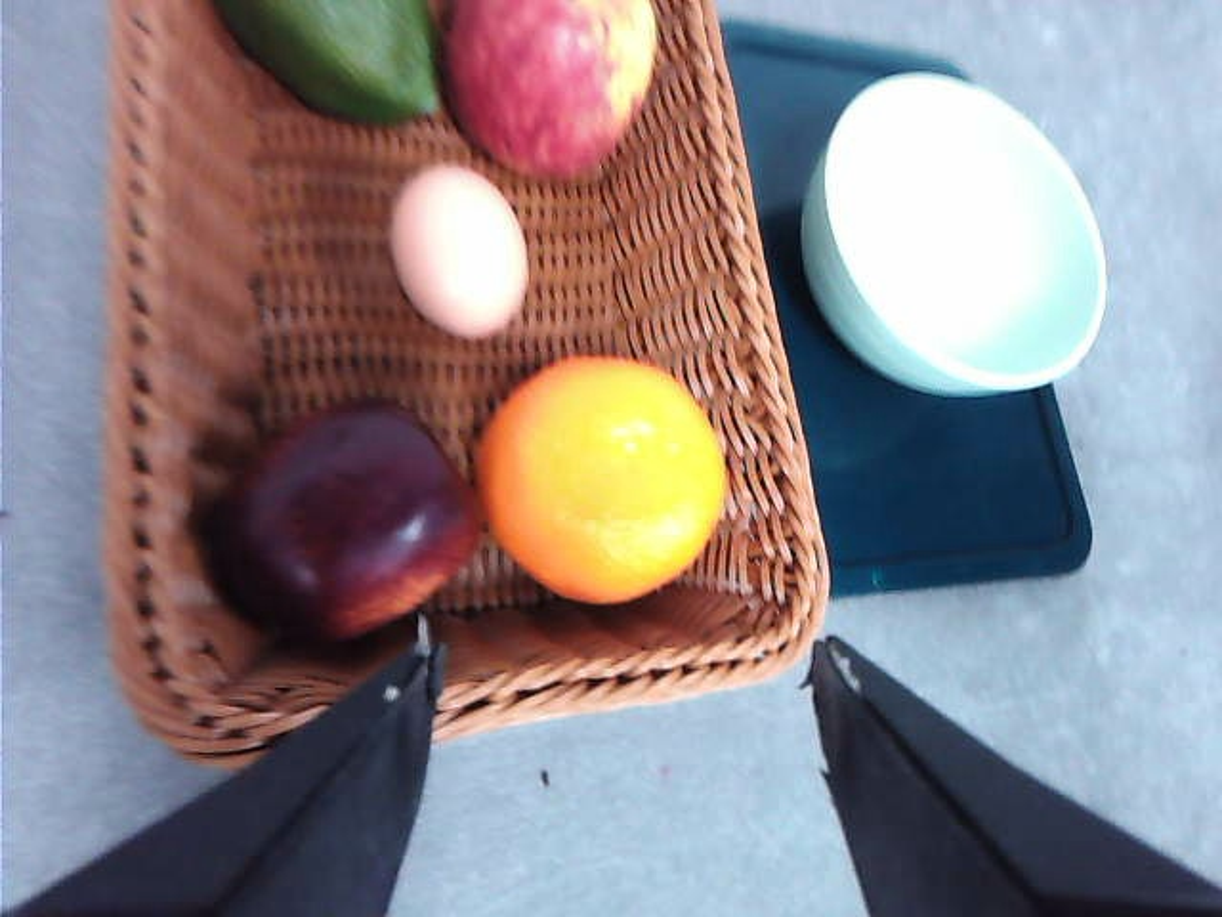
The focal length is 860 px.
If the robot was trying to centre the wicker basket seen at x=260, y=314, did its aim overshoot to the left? No.
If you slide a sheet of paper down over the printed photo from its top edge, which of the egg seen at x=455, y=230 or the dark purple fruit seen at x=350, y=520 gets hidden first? The egg.
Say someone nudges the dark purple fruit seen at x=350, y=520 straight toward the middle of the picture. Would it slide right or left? Right.
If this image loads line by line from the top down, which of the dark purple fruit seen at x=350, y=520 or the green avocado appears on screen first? The green avocado.
